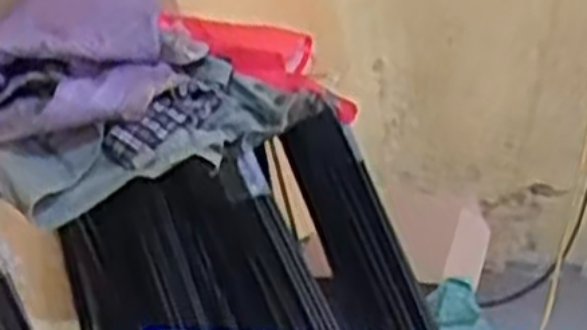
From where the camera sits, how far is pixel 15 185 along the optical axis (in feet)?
4.863

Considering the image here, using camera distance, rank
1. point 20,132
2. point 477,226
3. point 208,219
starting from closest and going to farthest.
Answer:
point 20,132 < point 208,219 < point 477,226

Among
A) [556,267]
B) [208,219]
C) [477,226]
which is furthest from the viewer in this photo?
[556,267]

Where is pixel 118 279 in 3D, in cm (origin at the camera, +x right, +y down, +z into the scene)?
(-29.9, 19.6, 180.6)

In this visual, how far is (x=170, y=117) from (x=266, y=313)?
0.422 metres

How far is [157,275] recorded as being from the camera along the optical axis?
69.91 inches

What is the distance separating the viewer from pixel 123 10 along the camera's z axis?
1.558 m

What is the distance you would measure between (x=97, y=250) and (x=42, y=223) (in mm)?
259

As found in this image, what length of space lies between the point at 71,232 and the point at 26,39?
396 mm

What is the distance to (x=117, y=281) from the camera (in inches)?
71.19

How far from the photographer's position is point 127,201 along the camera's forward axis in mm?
1685

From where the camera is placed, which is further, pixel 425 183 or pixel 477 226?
pixel 425 183

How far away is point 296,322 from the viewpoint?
175.4 cm

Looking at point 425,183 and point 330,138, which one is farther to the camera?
point 425,183

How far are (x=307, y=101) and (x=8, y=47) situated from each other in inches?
19.41

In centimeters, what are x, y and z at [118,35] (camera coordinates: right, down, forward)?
(-24.6, -18.1, 149.8)

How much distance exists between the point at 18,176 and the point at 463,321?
0.897m

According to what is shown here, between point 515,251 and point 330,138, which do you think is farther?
point 515,251

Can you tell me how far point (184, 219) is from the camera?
5.479ft

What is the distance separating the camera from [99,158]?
1.486 metres

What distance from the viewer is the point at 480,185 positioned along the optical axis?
111.14 inches

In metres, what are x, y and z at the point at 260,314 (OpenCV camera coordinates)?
(-0.055, 0.250, 1.765)

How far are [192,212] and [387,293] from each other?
0.445m
